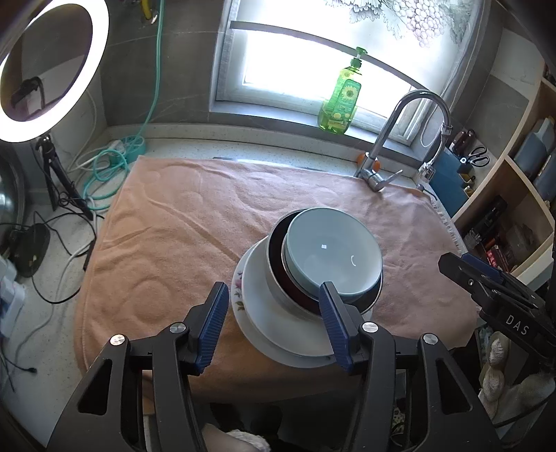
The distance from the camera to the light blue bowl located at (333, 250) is twenty-three centimetres.
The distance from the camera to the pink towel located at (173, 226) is thirty-three centimetres.
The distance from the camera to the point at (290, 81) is fifty-eight centimetres.
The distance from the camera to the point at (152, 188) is thirty-seven centimetres.
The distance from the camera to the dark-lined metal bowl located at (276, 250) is twenty-two centimetres.
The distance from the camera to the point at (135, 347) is six centimetres.
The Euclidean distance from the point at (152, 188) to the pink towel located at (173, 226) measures eleven centimetres.
